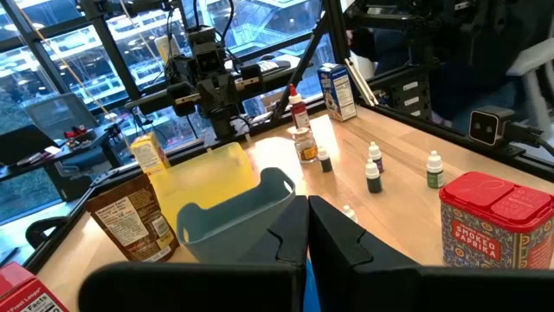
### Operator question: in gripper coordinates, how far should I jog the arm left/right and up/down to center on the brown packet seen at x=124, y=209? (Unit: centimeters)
21.1 cm to the left, 12.8 cm down

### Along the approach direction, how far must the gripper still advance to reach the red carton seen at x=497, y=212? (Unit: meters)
about 0.075 m

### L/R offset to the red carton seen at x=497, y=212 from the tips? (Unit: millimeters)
143 mm to the right

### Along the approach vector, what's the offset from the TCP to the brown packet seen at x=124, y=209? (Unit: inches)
about 8.6 in

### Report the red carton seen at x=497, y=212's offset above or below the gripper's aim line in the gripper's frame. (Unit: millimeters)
47 mm down

